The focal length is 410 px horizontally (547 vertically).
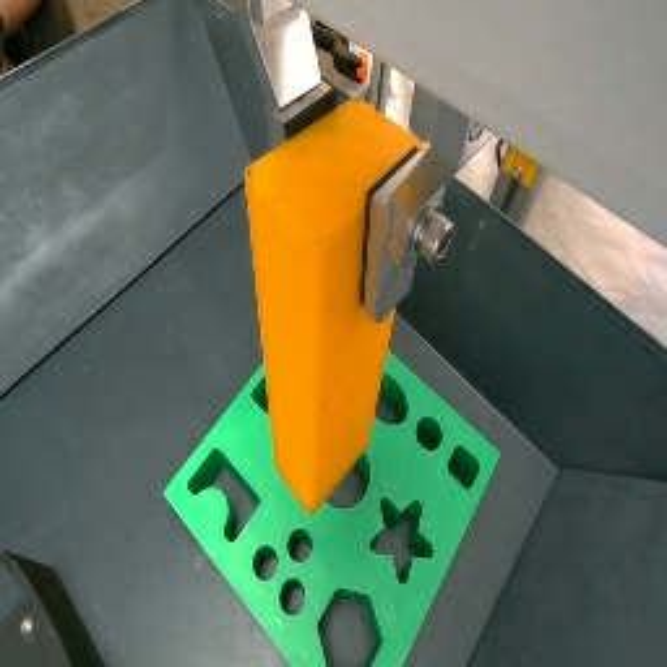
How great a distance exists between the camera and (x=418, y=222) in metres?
0.11

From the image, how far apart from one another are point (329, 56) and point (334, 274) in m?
0.47

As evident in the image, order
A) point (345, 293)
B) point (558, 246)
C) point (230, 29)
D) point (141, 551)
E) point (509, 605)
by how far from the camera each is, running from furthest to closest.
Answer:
point (230, 29)
point (558, 246)
point (141, 551)
point (509, 605)
point (345, 293)

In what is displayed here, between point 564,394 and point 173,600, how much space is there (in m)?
0.41

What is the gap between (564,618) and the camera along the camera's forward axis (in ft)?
1.12

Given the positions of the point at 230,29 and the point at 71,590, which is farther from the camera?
the point at 230,29

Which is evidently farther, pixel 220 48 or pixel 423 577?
pixel 220 48

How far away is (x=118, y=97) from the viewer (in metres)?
0.51

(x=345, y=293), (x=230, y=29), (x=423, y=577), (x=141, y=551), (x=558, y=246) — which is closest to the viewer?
(x=345, y=293)

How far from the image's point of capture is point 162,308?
1.680 ft

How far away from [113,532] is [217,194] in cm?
34.9

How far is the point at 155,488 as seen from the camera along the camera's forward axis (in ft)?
1.39

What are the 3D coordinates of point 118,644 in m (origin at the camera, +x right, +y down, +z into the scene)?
(-0.190, 0.214, 0.369)

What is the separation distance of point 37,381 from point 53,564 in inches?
6.42

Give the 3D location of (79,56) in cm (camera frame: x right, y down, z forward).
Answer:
(-29.8, -25.2, 48.7)

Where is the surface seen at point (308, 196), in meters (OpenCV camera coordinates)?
(-0.005, -0.029, 0.114)

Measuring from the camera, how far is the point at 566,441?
0.42 m

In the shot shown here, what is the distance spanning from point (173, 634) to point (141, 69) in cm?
49.9

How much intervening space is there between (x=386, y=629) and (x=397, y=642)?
11mm

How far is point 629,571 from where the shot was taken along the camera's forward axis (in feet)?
1.10

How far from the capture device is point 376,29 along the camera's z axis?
0.265ft

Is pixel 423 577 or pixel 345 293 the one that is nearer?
pixel 345 293

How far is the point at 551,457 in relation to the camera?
440 mm
